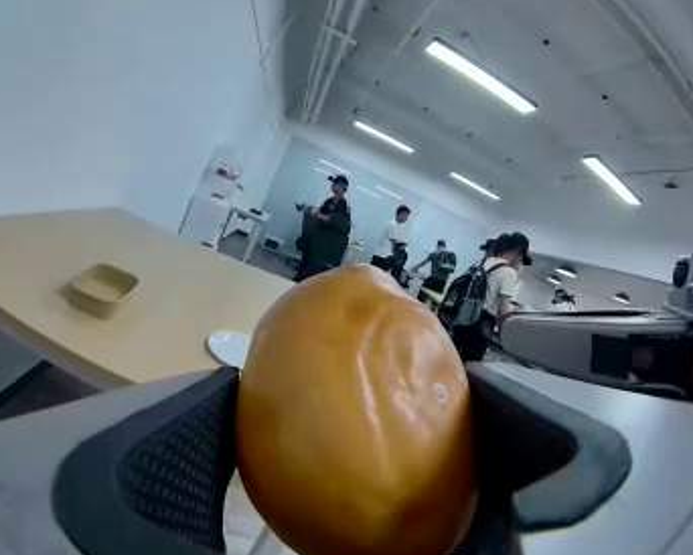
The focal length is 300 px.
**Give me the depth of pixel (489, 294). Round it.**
2.0 meters.

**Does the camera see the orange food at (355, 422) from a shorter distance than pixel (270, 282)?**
Yep.

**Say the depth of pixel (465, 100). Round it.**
3.9 meters.

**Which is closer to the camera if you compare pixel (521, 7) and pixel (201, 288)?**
Pixel (201, 288).

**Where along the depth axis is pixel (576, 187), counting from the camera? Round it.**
4.7 meters.

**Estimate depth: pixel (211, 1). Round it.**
0.9 meters.

